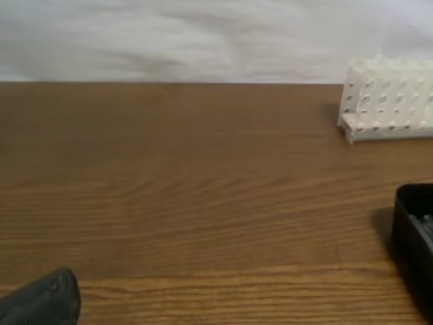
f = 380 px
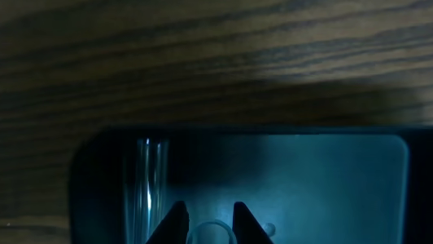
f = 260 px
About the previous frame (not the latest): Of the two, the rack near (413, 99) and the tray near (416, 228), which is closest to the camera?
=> the tray
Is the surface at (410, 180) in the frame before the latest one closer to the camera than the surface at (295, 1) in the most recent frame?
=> no
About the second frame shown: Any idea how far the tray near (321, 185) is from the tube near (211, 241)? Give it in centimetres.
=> about 7.4 cm
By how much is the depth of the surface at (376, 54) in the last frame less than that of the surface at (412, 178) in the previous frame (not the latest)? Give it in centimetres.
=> 24.7 cm
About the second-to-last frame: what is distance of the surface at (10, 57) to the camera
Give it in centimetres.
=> about 60.3 cm
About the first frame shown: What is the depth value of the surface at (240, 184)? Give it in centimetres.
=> about 39.7 cm
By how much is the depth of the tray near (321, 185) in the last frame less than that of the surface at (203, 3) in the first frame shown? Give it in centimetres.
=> 39.5 cm
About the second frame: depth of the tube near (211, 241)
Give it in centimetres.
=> about 15.6 cm
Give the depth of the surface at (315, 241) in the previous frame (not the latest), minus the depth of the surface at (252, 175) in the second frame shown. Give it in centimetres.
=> 17.3 cm
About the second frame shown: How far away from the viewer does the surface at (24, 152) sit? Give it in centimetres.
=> about 14.4 cm
